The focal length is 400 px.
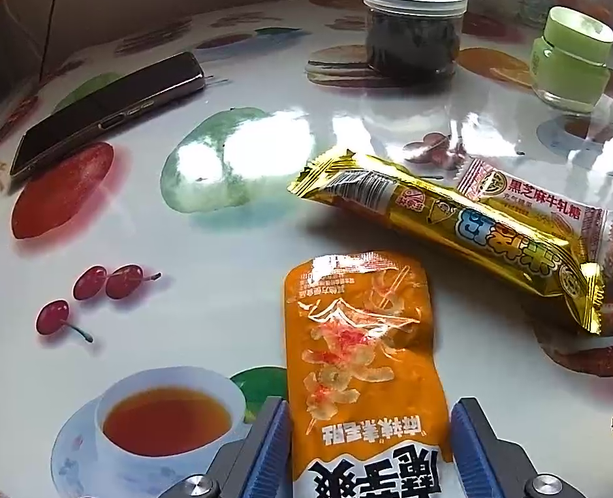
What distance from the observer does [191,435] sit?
0.400 feet

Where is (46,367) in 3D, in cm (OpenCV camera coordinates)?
(-11.8, 4.6, 14.5)

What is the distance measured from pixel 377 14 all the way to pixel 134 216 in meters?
0.19

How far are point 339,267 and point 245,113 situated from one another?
0.14 m

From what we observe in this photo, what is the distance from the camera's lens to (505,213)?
0.15 metres

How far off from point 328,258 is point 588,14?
17.45 inches

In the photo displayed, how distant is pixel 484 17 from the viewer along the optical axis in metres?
0.35

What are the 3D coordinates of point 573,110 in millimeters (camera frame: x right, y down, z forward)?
(177, -104, 221)

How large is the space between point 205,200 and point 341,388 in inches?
4.61

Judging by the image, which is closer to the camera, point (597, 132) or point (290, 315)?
point (290, 315)

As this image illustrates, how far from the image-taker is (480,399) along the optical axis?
0.12 meters

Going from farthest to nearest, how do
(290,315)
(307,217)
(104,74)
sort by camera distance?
(104,74) > (307,217) > (290,315)

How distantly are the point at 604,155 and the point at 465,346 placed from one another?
0.556ft

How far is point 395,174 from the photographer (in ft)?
0.51

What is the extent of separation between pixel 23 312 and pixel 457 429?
0.20 meters

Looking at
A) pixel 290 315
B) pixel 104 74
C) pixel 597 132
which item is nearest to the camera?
pixel 290 315

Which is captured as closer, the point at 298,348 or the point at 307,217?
the point at 298,348

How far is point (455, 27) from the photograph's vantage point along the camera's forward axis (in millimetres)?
230

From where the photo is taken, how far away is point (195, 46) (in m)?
0.34

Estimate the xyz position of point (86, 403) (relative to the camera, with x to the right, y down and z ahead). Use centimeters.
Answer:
(-8.9, 5.6, 13.3)

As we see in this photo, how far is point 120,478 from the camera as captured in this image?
0.373 ft

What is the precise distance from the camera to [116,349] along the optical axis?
146 millimetres

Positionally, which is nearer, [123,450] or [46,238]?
[123,450]
